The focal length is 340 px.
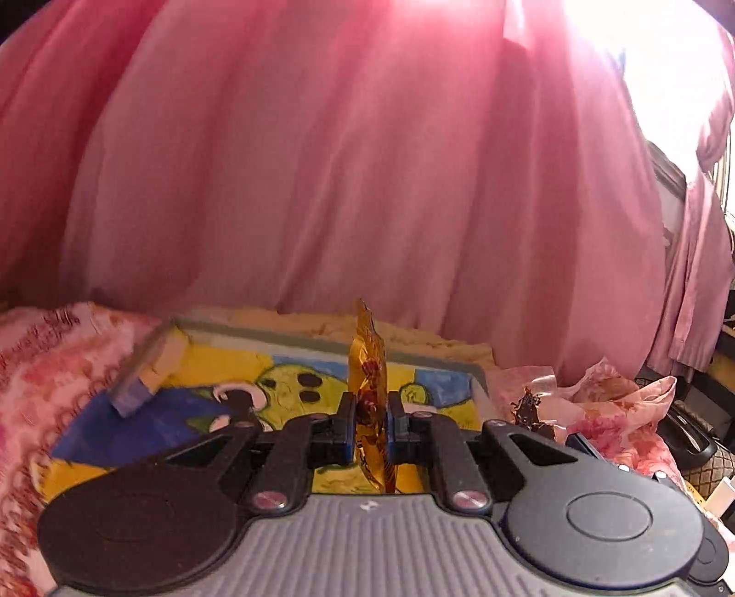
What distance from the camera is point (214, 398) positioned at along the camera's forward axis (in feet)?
0.918

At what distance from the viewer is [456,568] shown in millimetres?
42

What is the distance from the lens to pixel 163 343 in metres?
0.300

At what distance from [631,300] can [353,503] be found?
44.7 centimetres

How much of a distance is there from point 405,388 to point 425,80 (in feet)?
1.249

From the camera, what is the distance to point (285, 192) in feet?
1.434

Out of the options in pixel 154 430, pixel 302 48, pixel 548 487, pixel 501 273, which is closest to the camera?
pixel 548 487

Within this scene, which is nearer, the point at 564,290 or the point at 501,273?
the point at 564,290

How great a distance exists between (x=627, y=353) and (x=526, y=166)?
12.41 inches

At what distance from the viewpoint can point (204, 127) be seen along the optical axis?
35.6cm

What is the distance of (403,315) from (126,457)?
423 mm

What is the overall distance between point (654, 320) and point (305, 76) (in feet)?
1.907

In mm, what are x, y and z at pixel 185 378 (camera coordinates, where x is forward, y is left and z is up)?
(290, 177, -57)

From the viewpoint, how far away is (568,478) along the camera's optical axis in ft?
0.195

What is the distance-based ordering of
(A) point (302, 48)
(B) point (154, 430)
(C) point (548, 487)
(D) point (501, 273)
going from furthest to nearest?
1. (D) point (501, 273)
2. (A) point (302, 48)
3. (B) point (154, 430)
4. (C) point (548, 487)

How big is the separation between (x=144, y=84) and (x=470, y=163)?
426mm

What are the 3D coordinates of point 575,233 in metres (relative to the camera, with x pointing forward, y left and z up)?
(0.354, -0.252, 0.105)

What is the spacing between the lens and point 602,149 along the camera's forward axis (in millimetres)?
301

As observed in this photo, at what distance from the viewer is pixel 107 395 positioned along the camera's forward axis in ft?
0.660

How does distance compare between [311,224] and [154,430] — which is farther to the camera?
[311,224]

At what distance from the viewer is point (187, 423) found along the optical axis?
9.64 inches

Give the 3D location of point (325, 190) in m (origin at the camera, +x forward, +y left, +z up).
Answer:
(0.422, 0.060, 0.169)

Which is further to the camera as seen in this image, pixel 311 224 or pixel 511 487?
pixel 311 224
